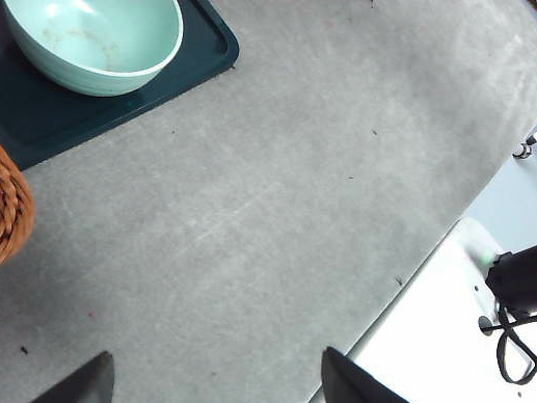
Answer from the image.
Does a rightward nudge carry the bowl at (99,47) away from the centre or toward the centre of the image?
toward the centre
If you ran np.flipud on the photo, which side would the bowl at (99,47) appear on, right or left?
left
